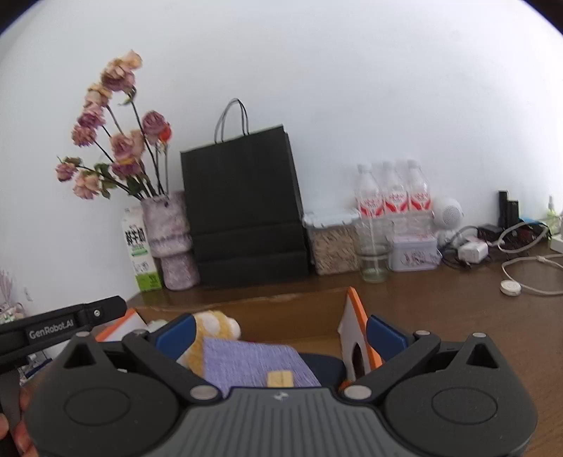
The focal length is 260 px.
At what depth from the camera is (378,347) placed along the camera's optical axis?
0.371 feet

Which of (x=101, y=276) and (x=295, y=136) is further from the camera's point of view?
(x=101, y=276)

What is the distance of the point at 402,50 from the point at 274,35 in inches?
13.11

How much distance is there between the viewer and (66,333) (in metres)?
0.101

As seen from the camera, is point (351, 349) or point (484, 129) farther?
point (484, 129)

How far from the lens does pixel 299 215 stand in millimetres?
528

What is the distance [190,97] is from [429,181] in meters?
0.657

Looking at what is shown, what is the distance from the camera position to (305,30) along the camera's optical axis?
0.486 metres

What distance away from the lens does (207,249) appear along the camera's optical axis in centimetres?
57.3

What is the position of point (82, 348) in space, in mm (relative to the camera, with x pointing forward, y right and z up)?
(66, -68, -33)

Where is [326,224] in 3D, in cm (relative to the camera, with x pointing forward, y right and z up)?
(51.7, 8.7, 5.9)

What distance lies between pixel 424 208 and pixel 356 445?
602 mm

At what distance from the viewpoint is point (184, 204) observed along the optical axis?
59.0cm

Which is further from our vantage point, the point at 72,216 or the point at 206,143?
the point at 72,216

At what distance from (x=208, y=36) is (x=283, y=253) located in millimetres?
640

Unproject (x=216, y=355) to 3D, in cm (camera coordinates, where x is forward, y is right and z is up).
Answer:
(22.0, -5.9, -9.2)

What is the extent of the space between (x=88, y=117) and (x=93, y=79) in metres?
0.480

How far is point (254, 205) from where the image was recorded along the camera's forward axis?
532 millimetres

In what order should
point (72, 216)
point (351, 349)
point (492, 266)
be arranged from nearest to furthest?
point (351, 349), point (492, 266), point (72, 216)

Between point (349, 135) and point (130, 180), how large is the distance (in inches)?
21.28

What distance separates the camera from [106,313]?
136 mm

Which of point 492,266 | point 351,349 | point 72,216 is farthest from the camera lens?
point 72,216

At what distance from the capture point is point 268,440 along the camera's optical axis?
0.041 m
